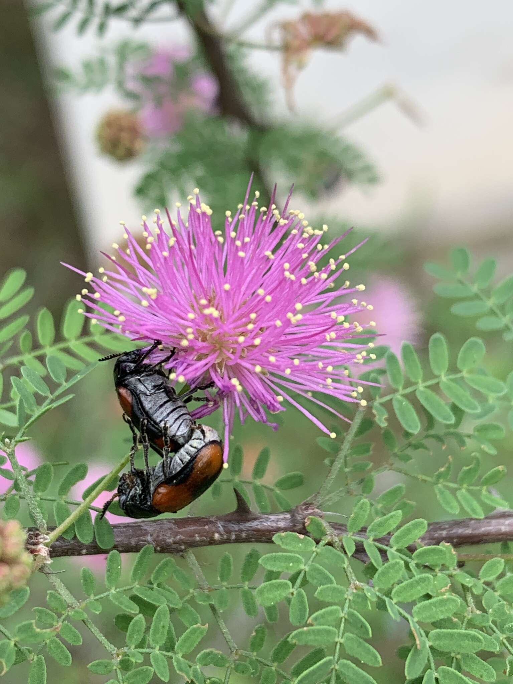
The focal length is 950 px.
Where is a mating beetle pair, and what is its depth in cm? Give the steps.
Pixel: (163, 438)
Endpoints: (143, 349), (176, 511)
Span in the image = √((176 - 143)² + (511 - 349)²) = 165 px
Real span ≈ 1.2 cm
Depth = focal length · real span / span in the image = 950 · 1.2 / 165 = 6.9 cm
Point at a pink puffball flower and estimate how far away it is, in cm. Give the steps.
Pixel: (238, 307)
Endpoints: (107, 255), (363, 358)
Span in the image = √((363 - 107)² + (358 - 255)²) = 276 px
Real span ≈ 2.1 cm
Depth = focal length · real span / span in the image = 950 · 2.1 / 276 = 7.2 cm
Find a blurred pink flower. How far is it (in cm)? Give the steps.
Pixel: (172, 92)
Endpoints: (158, 136), (184, 46)
Span in the image = √((184 - 158)² + (136 - 46)²) = 94 px
Real span ≈ 1.3 cm
Depth = focal length · real span / span in the image = 950 · 1.3 / 94 = 13.1 cm
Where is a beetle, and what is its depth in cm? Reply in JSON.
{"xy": [152, 400], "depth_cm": 6.8}
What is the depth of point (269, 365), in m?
0.069
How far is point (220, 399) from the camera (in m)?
0.071
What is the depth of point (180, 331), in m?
0.069
